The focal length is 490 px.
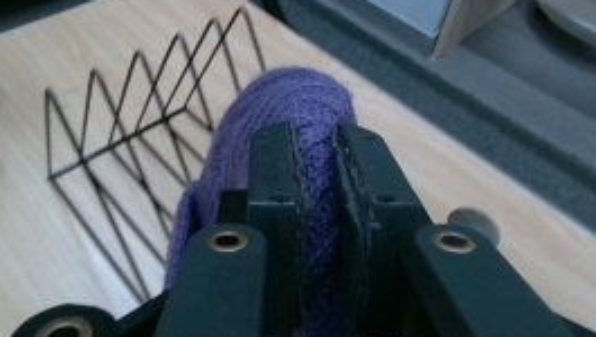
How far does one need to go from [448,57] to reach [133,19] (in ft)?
4.002

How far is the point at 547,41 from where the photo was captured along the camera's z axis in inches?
67.76

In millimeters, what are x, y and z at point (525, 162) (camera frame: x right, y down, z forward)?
(604, -17, 1337)

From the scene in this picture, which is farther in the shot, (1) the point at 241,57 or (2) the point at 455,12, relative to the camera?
(2) the point at 455,12

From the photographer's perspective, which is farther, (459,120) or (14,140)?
(459,120)

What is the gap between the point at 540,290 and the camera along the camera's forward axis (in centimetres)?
44.2

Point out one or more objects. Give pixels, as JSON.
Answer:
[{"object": "knit", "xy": [291, 102]}]

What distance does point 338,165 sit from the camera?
3.87 inches

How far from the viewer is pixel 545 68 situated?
1.617 meters

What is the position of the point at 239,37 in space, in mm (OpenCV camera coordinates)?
(-76, -171, 621)

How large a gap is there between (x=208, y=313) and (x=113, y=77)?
1.787 ft

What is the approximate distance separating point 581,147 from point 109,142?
1.339 m

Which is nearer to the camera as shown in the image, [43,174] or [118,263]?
[118,263]

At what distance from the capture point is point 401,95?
1465 mm

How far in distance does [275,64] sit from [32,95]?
28.0 cm

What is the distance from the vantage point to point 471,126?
1408 mm

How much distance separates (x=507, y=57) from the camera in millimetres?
1634

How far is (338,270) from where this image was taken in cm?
9.5
